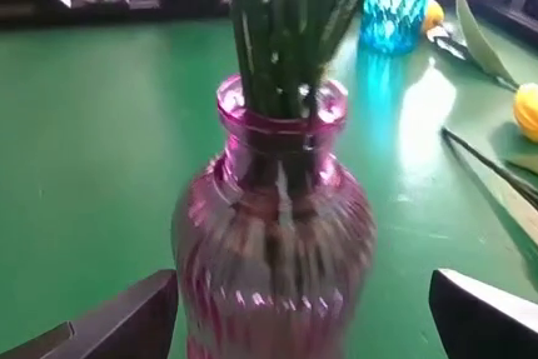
<question>I need the offset from my fingertips to the pink ribbed vase located at column 275, row 294 along my own left/right, up/down and forward/back axes. Report lengths in m. Answer in JSON. Count right and up and forward as positive.</question>
<answer>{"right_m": -0.011, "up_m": 0.000, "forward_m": -0.002}</answer>
